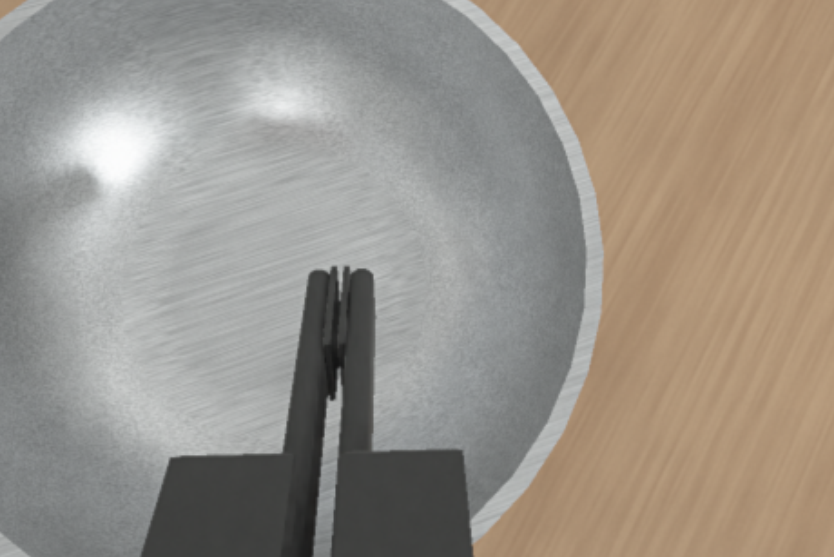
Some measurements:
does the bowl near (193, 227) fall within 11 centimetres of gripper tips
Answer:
Yes.
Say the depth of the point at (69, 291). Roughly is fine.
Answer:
15 centimetres.
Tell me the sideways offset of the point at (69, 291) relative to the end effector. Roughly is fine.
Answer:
Left 6 centimetres.
